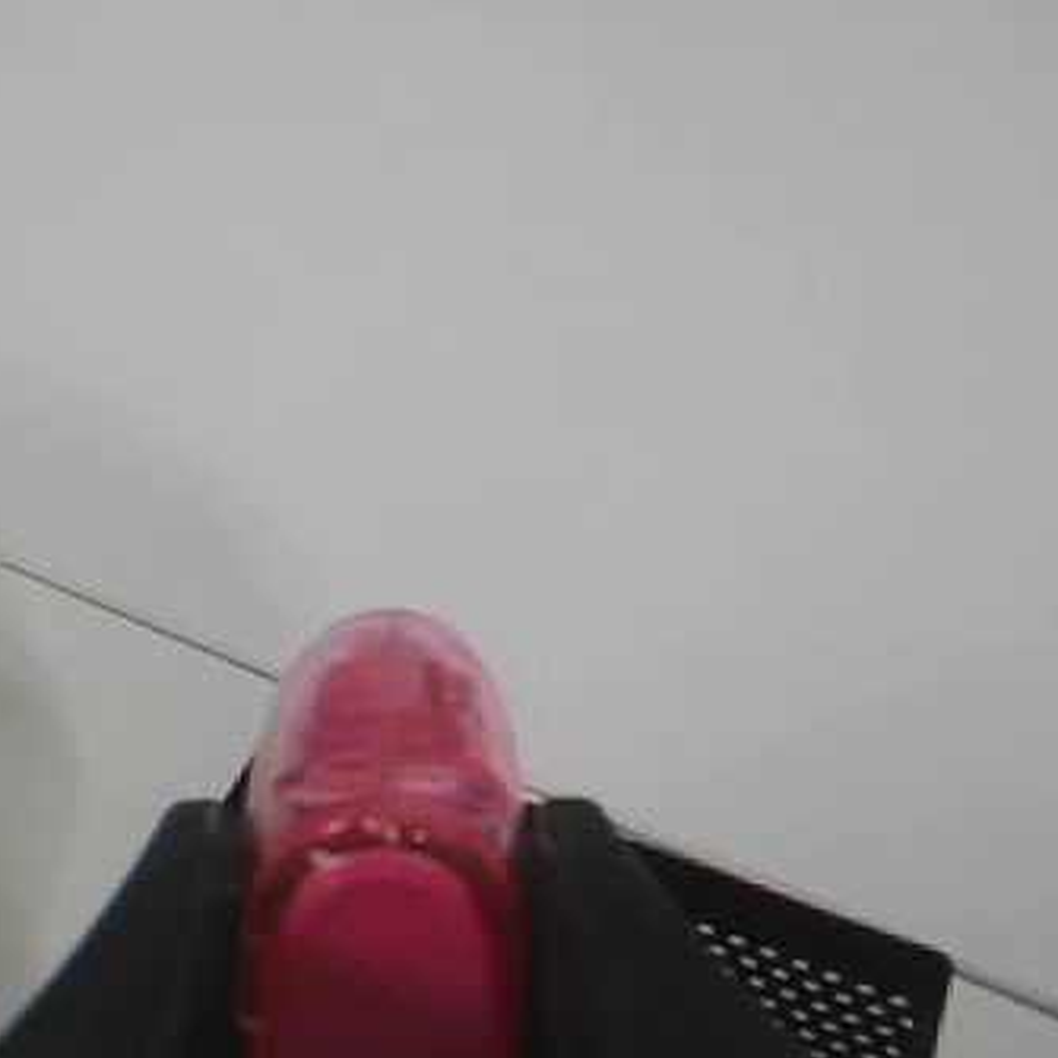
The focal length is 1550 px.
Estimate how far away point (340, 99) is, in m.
0.490
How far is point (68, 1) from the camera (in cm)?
53.5
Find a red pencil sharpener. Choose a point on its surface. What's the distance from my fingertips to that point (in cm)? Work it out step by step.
Where the fingertips would meet: pixel (370, 845), depth ≈ 12.1 cm
Red pencil sharpener: pixel (381, 913), depth ≈ 10.0 cm
Ahead = object depth − fingertip depth = 10.0 − 12.1 = -2.1 cm
Right of the fingertips ≈ 0.1 cm
Down from the fingertips ≈ 0.0 cm
Distance = √(ahead² + right² + down²) = √((-2.1)² + 0.1² + 0.0²) = 2.1 cm
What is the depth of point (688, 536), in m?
0.346
